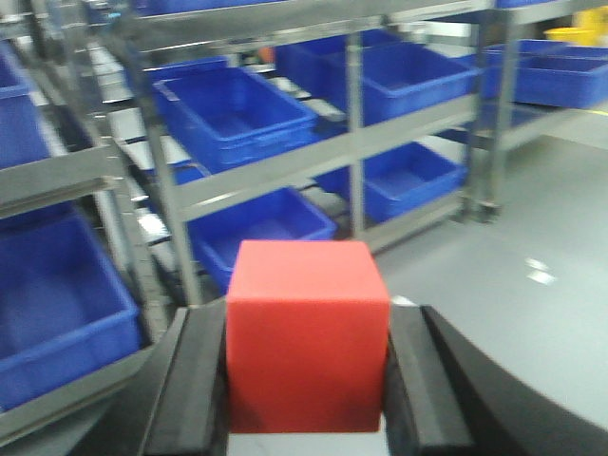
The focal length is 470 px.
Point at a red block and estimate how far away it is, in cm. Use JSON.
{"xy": [306, 332], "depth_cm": 9.3}
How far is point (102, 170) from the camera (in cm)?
99.7
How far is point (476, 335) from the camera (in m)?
1.458
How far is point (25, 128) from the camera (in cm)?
90.0
